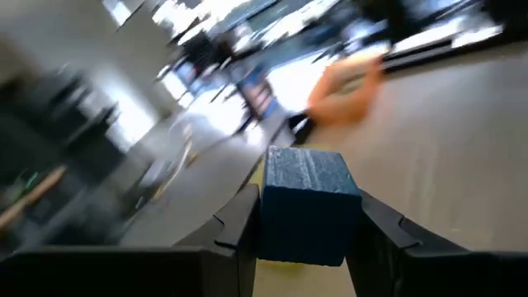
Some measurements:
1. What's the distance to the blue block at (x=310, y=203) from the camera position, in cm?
8 cm.
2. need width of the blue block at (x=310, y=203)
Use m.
That'd be about 0.03 m.
